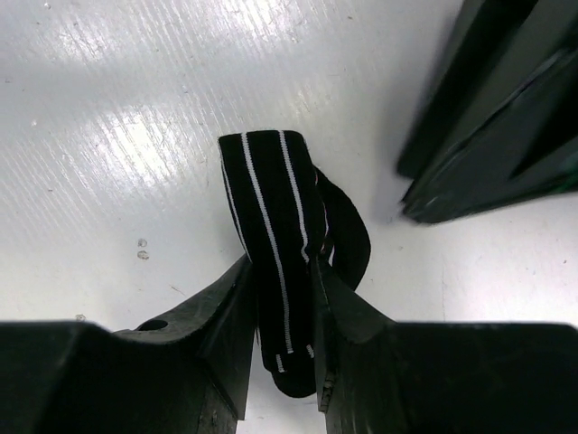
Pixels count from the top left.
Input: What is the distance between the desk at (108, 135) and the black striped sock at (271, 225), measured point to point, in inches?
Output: Best guess: 2.9in.
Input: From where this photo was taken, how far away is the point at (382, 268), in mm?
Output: Its depth is about 164mm.
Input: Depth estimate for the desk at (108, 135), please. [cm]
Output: Its depth is about 13.9cm.
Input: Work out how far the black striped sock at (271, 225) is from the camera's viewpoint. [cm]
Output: I'd say 12.8cm.
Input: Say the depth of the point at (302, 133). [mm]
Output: The point at (302, 133) sits about 148mm away.
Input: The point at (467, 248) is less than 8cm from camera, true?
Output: No.
